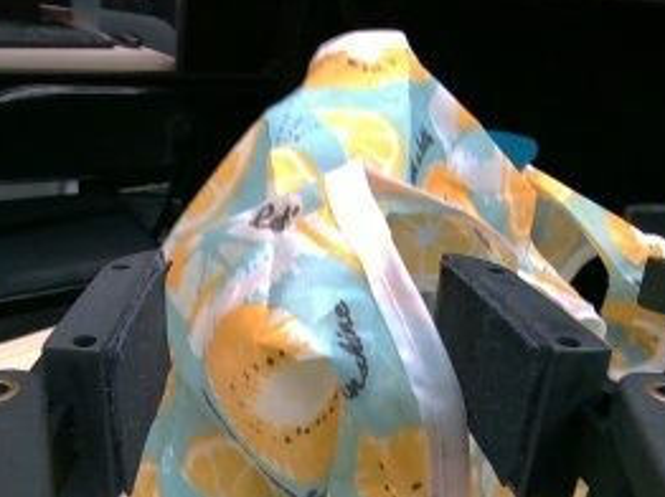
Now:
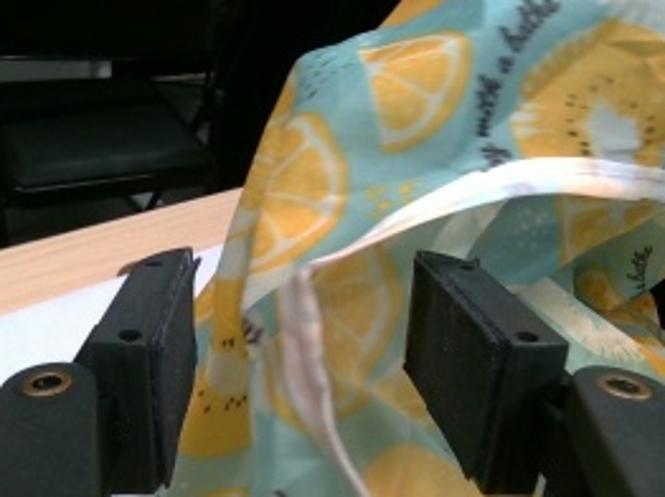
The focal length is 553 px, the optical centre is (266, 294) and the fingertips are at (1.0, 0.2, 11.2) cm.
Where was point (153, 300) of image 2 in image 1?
[57, 365]
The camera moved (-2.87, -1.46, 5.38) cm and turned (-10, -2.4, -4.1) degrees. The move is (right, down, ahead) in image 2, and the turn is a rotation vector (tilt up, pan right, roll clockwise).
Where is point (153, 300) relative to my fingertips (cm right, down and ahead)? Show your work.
In image 1: (57, 365)
Lens distortion: small
With the camera's turn undone = (57, 365) rotated by (10, 2.4, 4.1) degrees = (83, 254)
Shift in x = 83 - 153 = -70 px
Pixels from centre = 83 - 266 = -183 px
Depth = (focal length × move right - pixels from centre × move ahead) / shift = (553 × (-2.87) - (-183) × 5.38) / (-70) = (-1587.11 - (-984.54)) / (-70) = -602.57 / (-70) = 8.6 cm
Right of the camera = (x - centre x) × depth / focal length = (153 - 266) × 8.6 / 553 = -1.8 cm
Down from the camera = (y - centre y) × depth / focal length = (300 - 294) × 8.6 / 553 = 0.1 cm
From the fingertips = (right, down, depth) - fingertips = (-1.8, 0.1, 8.6) - (1.0, 0.2, 11.2) = (-2.8, -0.1, -2.6) cm
Would closing now pinch that exact spot? maybe
